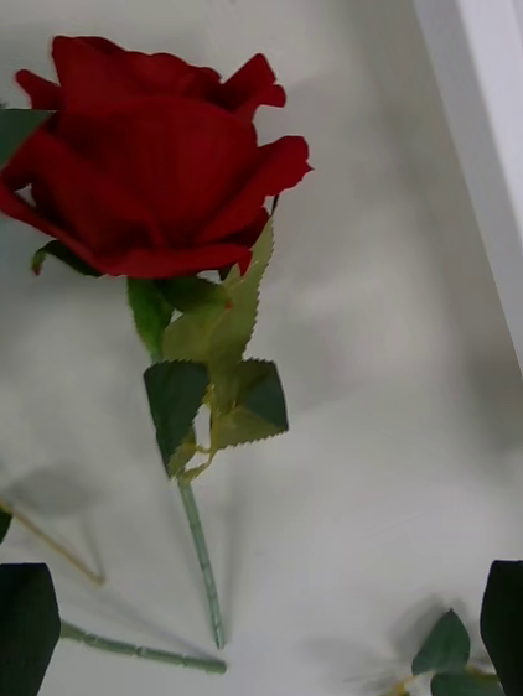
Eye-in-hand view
Along the viewing direction, how far away is the point at [355, 289]? Roughly is fine. -> approx. 19 cm
Depth check: which is nearer the camera, the point at [193, 689] or the point at [405, 135]? -> the point at [405, 135]
For the log: distance between the point at [66, 656] and the point at [501, 387]? Roughly is fine. -> approx. 30 cm
Does the point at [501, 387] fall at a range of less than 50 cm from the camera? -> yes
Who is nearer to the camera, the point at [294, 655] or the point at [358, 139]? -> the point at [358, 139]
